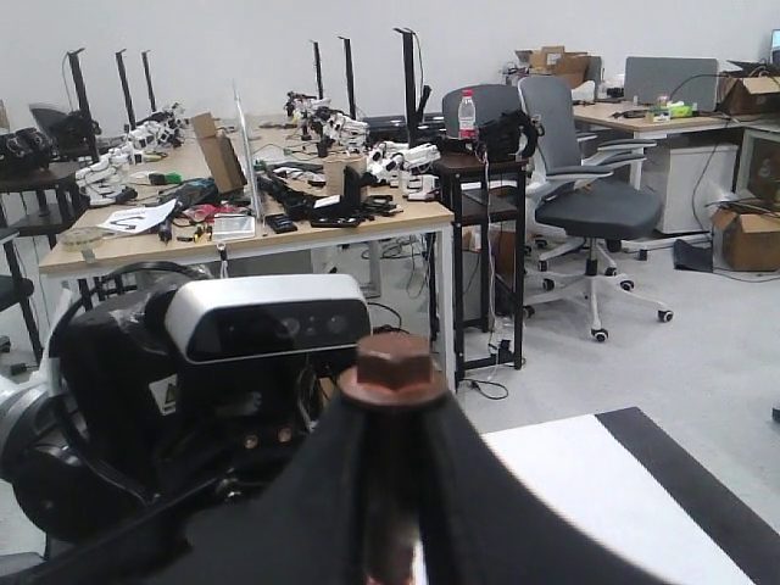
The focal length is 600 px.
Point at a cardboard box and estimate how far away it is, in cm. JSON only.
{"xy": [746, 94], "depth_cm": 311.0}
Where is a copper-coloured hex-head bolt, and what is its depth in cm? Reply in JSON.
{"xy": [394, 374], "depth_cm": 10.2}
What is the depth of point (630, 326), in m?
2.563
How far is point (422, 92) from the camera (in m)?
2.066
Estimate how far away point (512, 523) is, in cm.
7.2
